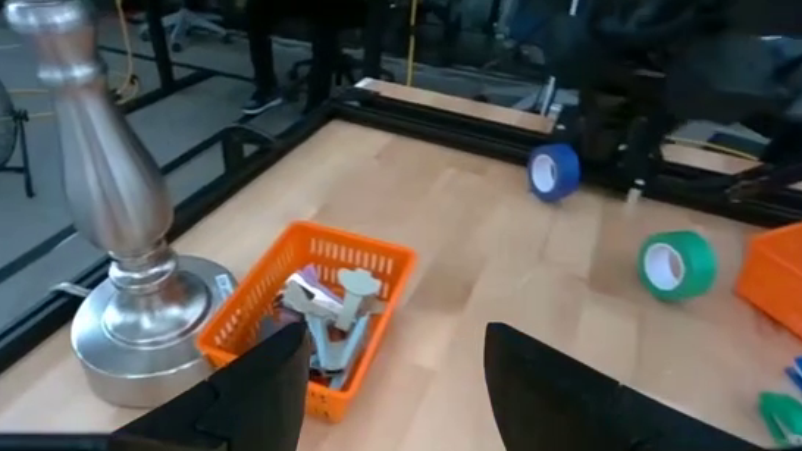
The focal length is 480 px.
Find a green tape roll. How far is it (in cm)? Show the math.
Pixel: (677, 256)
Opposite edges: (677, 231), (677, 300)
Size in the image = 300 − 231 = 69 px
Actual size ≈ 6.2 cm
Depth = focal length × actual size ÷ size in the image = 480 × 6.2 ÷ 69 = 43.1 cm
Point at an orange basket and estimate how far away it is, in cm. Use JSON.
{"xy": [315, 246], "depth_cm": 41.8}
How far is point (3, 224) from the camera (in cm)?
184.6
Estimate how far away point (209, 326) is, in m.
0.324
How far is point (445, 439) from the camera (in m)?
0.327
